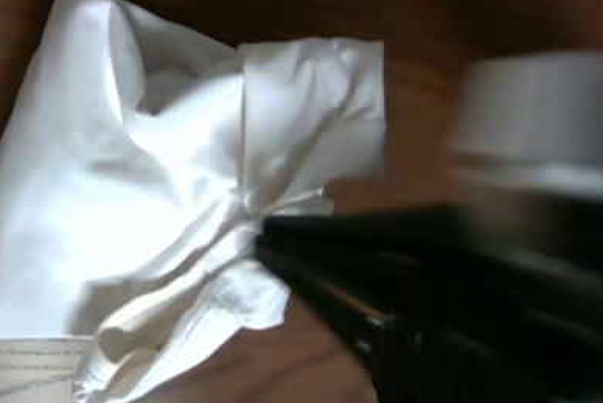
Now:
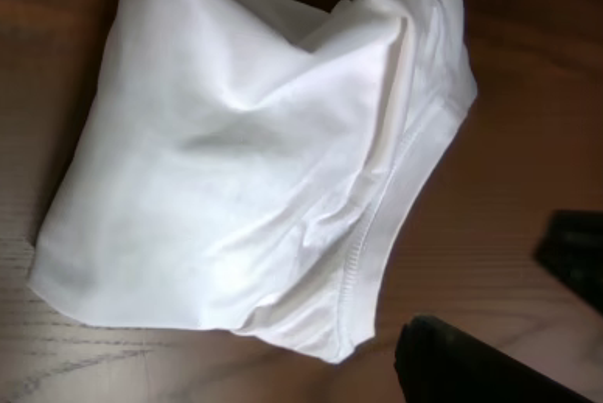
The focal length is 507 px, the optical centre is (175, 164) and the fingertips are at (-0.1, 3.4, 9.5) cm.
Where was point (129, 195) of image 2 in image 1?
[32, 210]
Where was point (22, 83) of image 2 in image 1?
out of view
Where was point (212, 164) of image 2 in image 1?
[113, 187]
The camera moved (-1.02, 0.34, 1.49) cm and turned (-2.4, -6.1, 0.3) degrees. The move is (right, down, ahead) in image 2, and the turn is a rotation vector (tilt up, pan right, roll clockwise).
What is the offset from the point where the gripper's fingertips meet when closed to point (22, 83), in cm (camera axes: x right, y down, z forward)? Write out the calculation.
Match in image 1: out of view, so can't triangulate
Depth by eye ~ 25.9 cm
Right of the camera = (x - centre x) * depth / focal length = (22 - 175) * 25.9 / 507 = -7.8 cm
Down from the camera = (y - centre y) * depth / focal length = (83 - 164) * 25.9 / 507 = -4.1 cm
Offset = (right, down, depth) - fingertips = (-7.8, -4.1, 25.9) - (-0.1, 3.4, 9.5) = (-7.7, -7.5, 16.4) cm
Between the fingers? no
